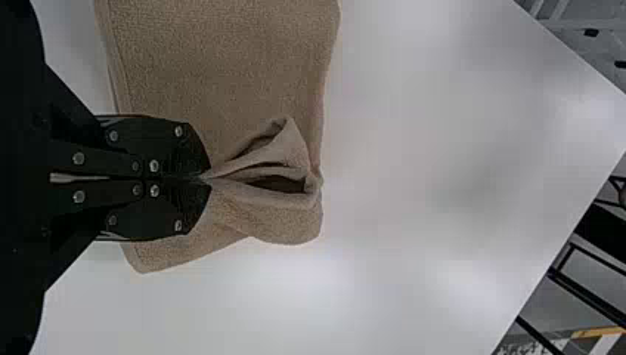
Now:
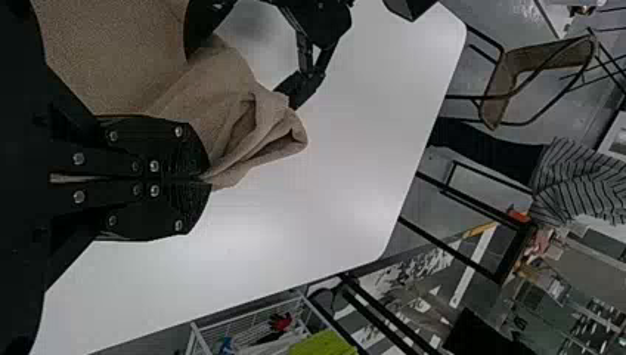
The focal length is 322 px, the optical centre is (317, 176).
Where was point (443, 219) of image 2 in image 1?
[548, 309]
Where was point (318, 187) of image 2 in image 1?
[438, 273]
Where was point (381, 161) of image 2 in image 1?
[512, 254]
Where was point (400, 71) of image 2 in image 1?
[554, 159]
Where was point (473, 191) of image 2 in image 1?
[592, 284]
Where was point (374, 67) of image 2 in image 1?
[526, 153]
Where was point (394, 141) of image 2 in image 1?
[531, 233]
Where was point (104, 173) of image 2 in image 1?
on the gripper
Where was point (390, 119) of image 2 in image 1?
[532, 209]
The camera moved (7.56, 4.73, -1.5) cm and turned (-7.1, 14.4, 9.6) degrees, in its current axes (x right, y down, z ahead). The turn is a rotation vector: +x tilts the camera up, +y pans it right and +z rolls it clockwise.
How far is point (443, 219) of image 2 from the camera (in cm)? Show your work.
Same point in image 1: (548, 309)
Lens distortion: small
Corrected for the turn = (548, 309) rotated by (7.1, -14.4, -9.6) degrees = (449, 223)
Parallax in x = 449 − 443 = 6 px, too small to triangulate
Estimated depth ≈ 341.9 cm
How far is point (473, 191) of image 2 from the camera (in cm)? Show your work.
Same point in image 1: (592, 284)
Lens distortion: small
Corrected for the turn = (592, 284) rotated by (7.1, -14.4, -9.6) degrees = (479, 196)
Parallax in x = 479 − 473 = 6 px, too small to triangulate
Estimated depth ≈ 353.2 cm
